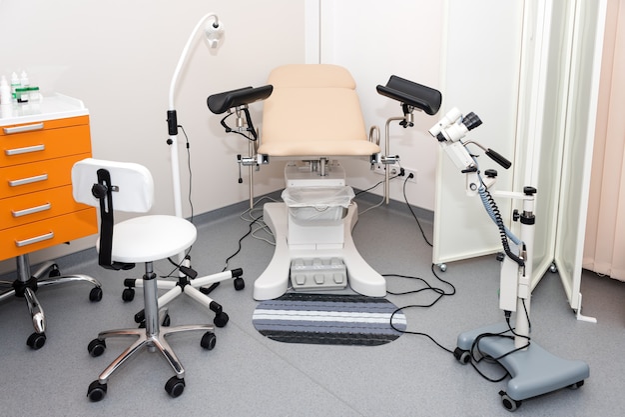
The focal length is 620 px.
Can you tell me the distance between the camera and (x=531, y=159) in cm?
251

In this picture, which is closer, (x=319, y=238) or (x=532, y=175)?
(x=532, y=175)

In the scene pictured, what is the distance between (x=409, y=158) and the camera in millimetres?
4000

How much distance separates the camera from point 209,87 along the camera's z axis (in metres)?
3.72

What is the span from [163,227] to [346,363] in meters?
0.88

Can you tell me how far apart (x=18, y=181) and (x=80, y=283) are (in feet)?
2.62

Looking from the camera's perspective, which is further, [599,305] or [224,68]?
[224,68]

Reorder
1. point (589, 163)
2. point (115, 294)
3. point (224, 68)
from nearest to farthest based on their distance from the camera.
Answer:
point (589, 163), point (115, 294), point (224, 68)

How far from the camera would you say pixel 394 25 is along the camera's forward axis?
12.6ft

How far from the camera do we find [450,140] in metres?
2.07

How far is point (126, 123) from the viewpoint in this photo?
335 cm

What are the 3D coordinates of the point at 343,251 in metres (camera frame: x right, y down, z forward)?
(0.16, 0.22, 3.16)

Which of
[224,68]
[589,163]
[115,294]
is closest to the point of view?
[589,163]

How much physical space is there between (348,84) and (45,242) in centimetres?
187

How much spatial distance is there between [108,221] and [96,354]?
0.67 meters

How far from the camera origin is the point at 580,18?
2641mm

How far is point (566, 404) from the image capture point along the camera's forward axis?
7.01ft

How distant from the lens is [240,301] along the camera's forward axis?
114 inches

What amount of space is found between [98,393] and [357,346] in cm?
100

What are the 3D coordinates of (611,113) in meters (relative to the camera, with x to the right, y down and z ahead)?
(1.42, -0.45, 2.93)

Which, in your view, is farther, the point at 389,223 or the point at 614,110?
the point at 389,223

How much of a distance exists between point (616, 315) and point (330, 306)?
1.26 meters

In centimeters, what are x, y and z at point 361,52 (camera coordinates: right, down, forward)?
(33, -103, 410)
